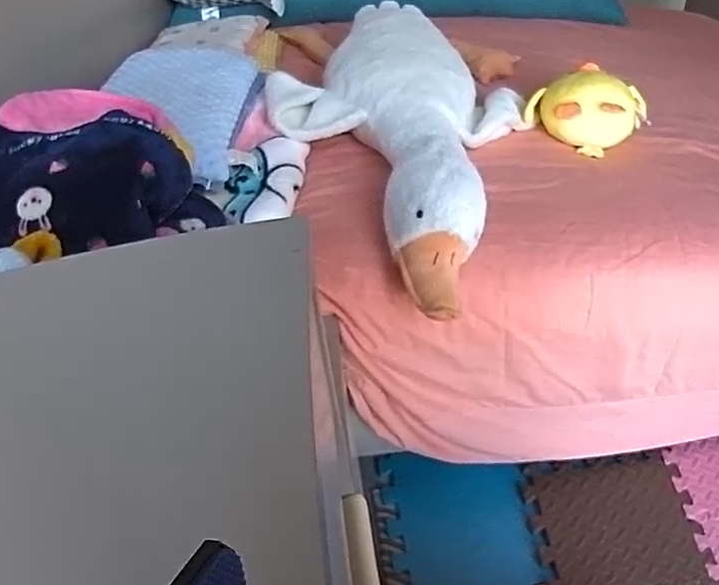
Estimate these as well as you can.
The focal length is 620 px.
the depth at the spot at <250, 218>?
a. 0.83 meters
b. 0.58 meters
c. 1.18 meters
a.
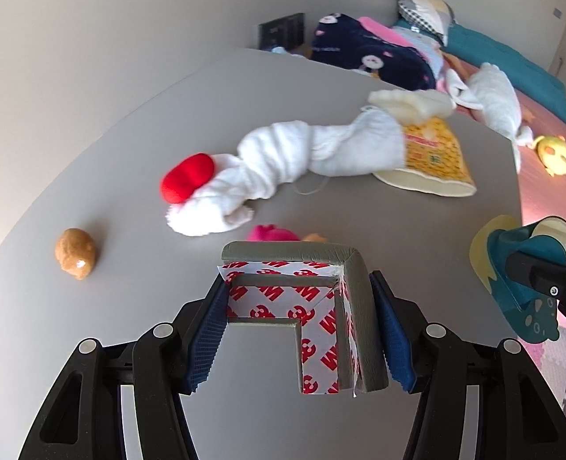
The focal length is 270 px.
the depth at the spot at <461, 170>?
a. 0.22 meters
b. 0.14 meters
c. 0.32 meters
a.
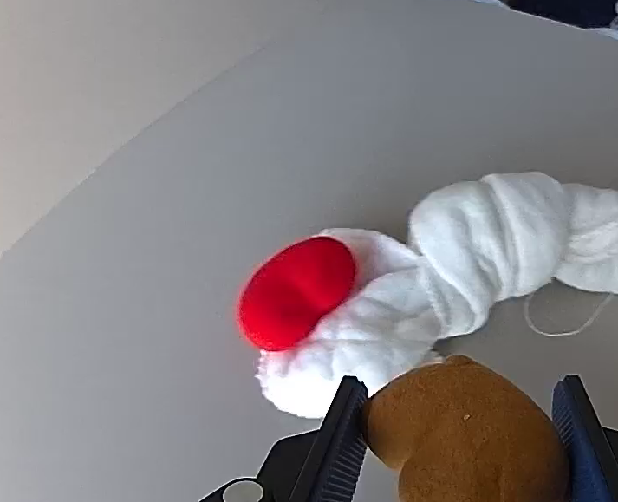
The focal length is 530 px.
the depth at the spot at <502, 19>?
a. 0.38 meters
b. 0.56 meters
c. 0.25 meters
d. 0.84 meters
a.
